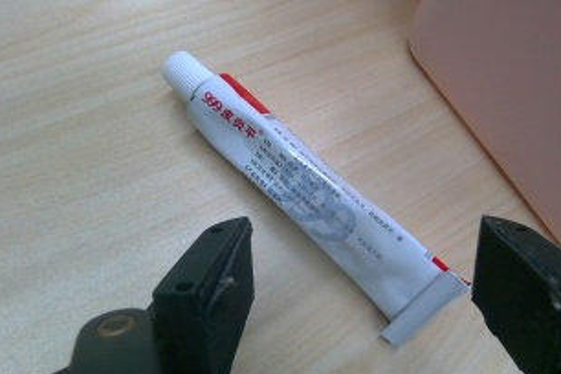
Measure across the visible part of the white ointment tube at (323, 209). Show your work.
True size ≈ 12.8 cm
Opposite edges: (170, 56), (431, 316)
Size in the image = √((431 - 170)² + (316 - 56)²) = 368 px
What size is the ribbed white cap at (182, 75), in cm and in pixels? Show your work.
True size ≈ 1.4 cm
Opposite edges: (171, 87), (197, 59)
Size in the image = √((197 - 171)² + (87 - 59)²) = 38 px
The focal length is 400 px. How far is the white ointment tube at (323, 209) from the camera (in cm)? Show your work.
Distance = focal length · true size / size in the image = 400 · 12.8 / 368 = 13.9 cm
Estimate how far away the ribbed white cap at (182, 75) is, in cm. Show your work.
Distance = focal length · true size / size in the image = 400 · 1.4 / 38 = 14.7 cm
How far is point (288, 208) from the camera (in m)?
0.14
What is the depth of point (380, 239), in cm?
13.1
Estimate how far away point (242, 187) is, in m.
0.15
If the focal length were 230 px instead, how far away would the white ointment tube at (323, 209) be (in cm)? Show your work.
Distance = focal length · true size / size in the image = 230 · 12.8 / 368 = 8.0 cm
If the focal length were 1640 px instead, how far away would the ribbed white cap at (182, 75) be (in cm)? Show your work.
Distance = focal length · true size / size in the image = 1640 · 1.4 / 38 = 60.4 cm
